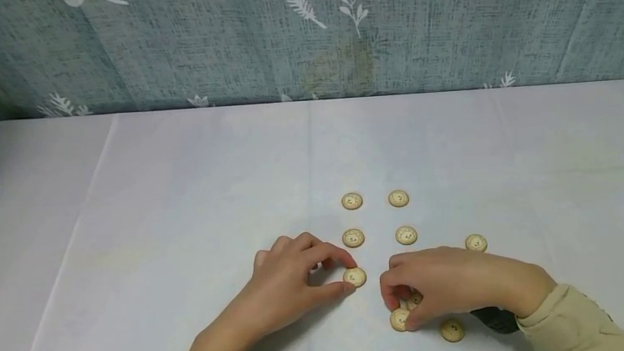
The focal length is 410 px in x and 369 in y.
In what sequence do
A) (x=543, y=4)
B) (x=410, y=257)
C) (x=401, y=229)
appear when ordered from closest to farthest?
(x=410, y=257) < (x=401, y=229) < (x=543, y=4)

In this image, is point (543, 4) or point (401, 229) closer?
point (401, 229)

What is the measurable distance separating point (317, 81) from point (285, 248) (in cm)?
28.5

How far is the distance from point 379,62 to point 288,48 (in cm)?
12.0

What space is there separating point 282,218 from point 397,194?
139 mm

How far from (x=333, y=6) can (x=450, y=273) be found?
0.379 m

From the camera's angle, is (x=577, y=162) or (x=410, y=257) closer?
(x=410, y=257)

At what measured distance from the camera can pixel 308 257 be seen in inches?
15.42

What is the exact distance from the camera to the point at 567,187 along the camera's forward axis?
45.4cm

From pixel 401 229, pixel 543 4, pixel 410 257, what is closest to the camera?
pixel 410 257

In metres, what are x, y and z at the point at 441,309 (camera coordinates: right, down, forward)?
(0.111, 0.130, 0.331)

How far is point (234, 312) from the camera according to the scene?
0.362 m

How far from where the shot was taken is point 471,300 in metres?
0.307

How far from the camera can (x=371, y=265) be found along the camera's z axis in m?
0.430

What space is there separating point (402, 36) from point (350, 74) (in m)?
0.088

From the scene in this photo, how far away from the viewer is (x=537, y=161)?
485 mm

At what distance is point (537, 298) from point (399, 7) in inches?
16.33

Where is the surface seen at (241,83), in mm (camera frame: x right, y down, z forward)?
(-93, -139, 611)

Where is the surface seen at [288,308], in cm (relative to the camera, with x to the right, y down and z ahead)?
(-2.1, 13.2, 36.4)

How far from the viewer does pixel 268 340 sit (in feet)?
1.318

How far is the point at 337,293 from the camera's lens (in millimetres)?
400

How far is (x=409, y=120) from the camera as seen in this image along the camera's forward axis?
0.561 m
